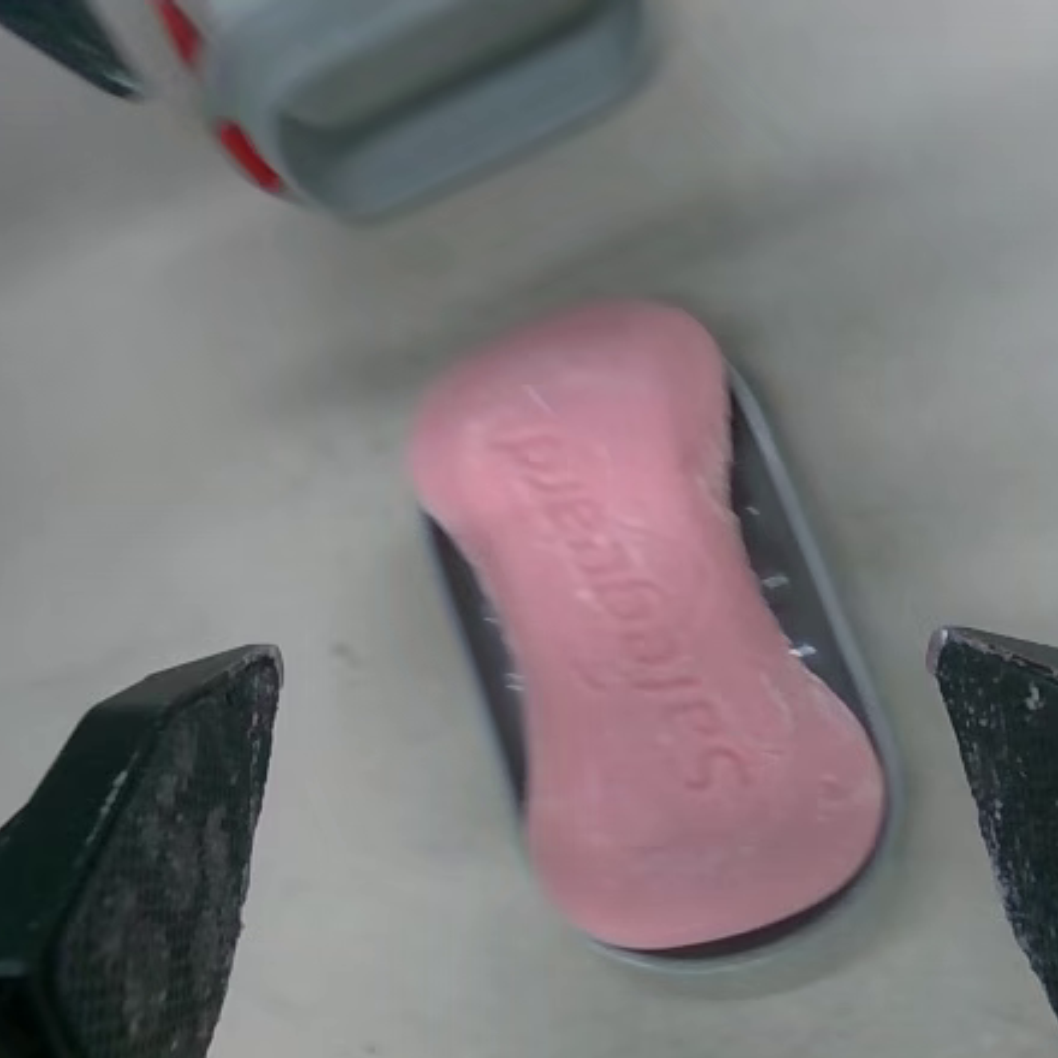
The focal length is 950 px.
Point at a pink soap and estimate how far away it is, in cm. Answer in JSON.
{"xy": [708, 794], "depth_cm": 11.7}
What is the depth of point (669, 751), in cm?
11.8
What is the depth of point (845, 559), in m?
0.15
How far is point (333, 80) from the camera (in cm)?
13.9
